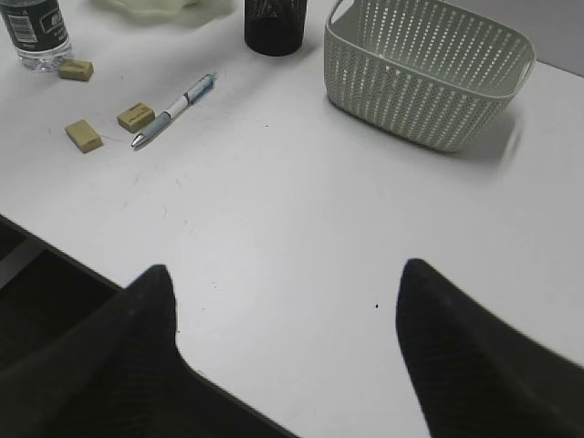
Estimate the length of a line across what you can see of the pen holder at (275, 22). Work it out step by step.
True span: about 7.4 cm
Opposite edges: (245, 28), (303, 28)
Apparent span = 303 - 245 = 58 px
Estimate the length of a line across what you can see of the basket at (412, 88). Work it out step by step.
True span: about 18.8 cm
Opposite edges: (326, 30), (507, 102)
Apparent span = sqrt((507 - 326)^2 + (102 - 30)^2) = 195 px
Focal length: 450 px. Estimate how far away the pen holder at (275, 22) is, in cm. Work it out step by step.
Distance from the camera = focal length * true span / apparent span = 450 * 7.4 / 58 = 57.4 cm
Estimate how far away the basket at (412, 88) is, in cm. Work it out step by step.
Distance from the camera = focal length * true span / apparent span = 450 * 18.8 / 195 = 43.4 cm
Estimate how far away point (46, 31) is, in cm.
47.5
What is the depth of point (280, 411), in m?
0.312
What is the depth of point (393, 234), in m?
0.413
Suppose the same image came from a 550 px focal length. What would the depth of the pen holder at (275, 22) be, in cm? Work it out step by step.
Distance from the camera = focal length * true span / apparent span = 550 * 7.4 / 58 = 70.2 cm
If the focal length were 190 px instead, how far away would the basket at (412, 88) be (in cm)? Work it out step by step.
Distance from the camera = focal length * true span / apparent span = 190 * 18.8 / 195 = 18.3 cm
